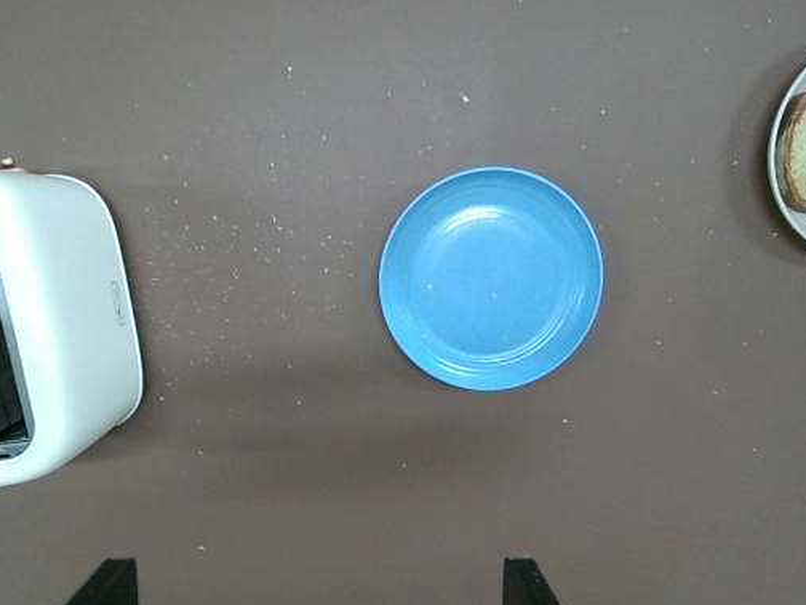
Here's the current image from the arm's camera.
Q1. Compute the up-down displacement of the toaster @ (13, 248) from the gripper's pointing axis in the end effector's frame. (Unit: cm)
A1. up 10 centimetres

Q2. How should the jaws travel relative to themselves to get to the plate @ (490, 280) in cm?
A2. right 13 centimetres, then up 8 centimetres, then forward 41 centimetres

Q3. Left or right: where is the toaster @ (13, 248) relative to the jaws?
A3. left

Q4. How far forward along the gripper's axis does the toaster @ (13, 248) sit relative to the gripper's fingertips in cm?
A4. 25 centimetres

